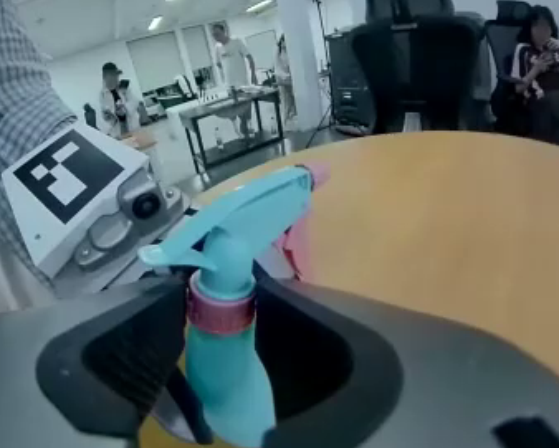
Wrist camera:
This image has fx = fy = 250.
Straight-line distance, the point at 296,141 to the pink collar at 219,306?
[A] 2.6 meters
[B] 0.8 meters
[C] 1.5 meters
A

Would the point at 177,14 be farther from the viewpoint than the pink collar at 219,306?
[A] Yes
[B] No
A

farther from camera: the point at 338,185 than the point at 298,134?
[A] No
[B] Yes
A

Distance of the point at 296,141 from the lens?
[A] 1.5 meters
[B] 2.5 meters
B

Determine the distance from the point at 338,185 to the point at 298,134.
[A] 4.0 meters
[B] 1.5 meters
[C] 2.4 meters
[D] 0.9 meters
C

